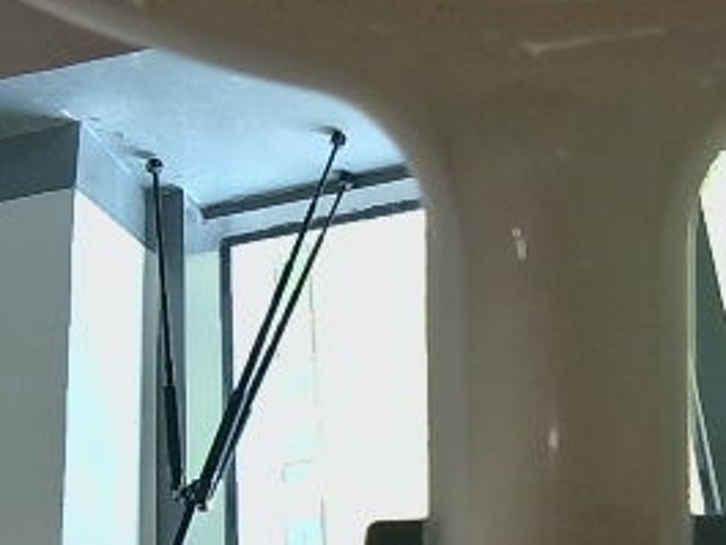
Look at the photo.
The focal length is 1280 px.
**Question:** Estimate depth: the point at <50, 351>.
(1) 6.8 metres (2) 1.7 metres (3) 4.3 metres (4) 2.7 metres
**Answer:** 2

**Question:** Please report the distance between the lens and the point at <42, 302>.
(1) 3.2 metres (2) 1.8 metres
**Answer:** 2

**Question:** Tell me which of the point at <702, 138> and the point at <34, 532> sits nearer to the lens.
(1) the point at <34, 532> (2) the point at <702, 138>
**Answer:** 2

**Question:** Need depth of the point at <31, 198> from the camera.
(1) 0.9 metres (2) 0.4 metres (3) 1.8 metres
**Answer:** 3

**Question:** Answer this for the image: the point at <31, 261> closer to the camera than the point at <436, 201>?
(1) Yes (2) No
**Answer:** 2

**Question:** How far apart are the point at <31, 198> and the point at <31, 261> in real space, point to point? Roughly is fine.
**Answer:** 0.1 metres

